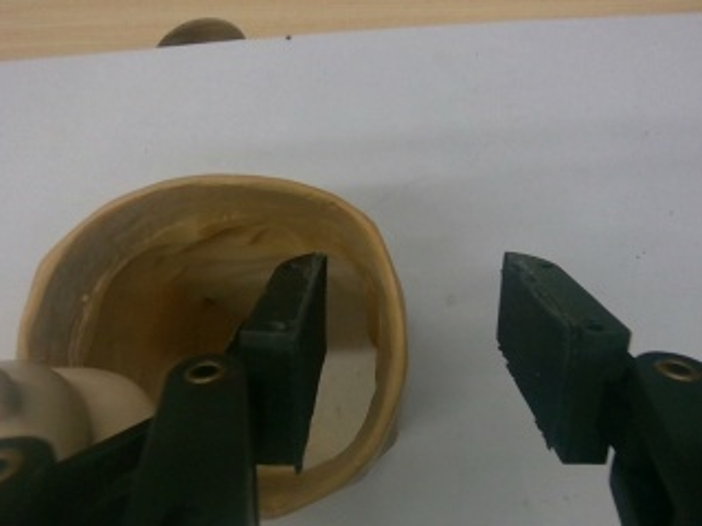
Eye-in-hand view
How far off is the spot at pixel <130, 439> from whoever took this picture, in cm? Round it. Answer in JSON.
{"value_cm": 6}
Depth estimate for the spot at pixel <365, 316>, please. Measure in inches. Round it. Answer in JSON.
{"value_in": 6}
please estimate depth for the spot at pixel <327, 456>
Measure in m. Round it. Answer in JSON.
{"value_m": 0.15}
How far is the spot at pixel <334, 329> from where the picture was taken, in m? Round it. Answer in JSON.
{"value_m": 0.16}
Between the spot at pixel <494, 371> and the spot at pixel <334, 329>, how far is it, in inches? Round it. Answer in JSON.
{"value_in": 2}
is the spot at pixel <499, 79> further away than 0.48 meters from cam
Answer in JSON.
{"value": false}
